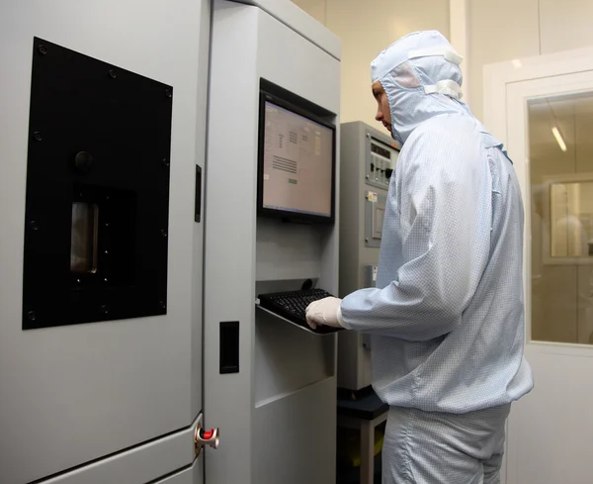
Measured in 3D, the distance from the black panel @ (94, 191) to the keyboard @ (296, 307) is 0.68 m.
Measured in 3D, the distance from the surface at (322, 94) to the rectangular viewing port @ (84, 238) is 0.96 m.
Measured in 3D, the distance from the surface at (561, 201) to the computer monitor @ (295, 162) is 1.27 m.
